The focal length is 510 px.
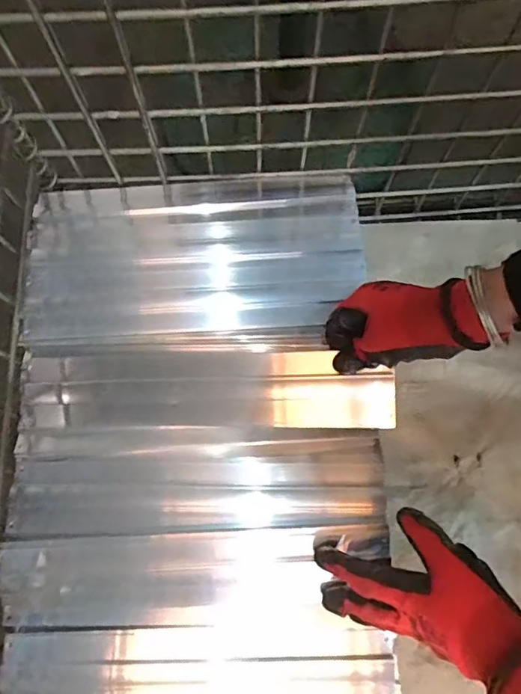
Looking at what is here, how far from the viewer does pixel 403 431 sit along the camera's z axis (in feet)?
1.847

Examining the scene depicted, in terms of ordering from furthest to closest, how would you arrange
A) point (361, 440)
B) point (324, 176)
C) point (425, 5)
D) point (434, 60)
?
1. point (324, 176)
2. point (361, 440)
3. point (434, 60)
4. point (425, 5)

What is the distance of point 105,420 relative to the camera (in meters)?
0.463

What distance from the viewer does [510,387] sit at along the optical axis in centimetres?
56.3

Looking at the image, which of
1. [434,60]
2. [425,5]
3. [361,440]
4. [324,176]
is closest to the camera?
[425,5]

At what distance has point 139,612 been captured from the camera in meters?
0.433

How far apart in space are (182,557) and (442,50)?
18.06 inches

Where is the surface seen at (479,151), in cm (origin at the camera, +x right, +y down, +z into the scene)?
(22.2, -19.9, 51.9)

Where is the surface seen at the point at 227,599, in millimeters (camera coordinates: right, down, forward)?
(-28, 214, 432)

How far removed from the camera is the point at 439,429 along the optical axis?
1.842 ft

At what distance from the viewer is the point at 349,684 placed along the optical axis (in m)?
0.431

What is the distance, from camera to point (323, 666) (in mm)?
436

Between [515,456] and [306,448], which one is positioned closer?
[306,448]

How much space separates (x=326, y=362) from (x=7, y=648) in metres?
0.358

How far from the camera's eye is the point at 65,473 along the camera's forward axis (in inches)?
18.08

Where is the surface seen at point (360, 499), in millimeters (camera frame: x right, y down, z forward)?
(87, 132, 443)

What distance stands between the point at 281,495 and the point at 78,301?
261 mm

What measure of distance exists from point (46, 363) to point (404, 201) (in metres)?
0.445

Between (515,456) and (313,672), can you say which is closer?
(313,672)

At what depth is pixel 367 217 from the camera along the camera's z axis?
64.0 cm

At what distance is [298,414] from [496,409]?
0.260 meters

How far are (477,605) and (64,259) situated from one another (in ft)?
1.491

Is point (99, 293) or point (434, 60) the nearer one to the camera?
point (434, 60)
